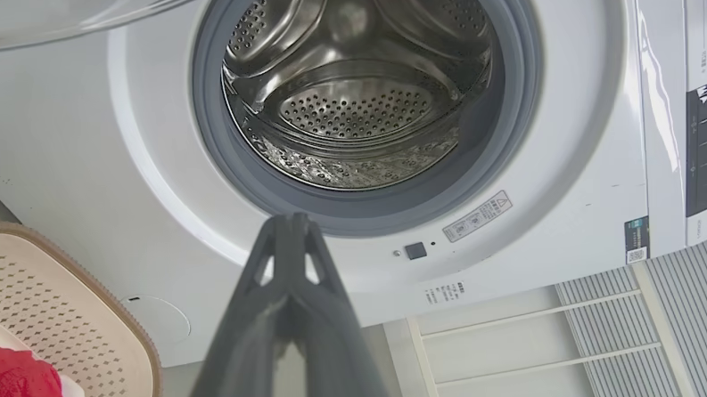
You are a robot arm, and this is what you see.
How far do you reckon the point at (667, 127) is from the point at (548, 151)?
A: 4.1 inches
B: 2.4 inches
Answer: A
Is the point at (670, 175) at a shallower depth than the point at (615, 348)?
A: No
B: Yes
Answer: B
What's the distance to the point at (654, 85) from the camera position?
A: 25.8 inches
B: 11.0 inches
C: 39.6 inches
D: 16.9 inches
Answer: D
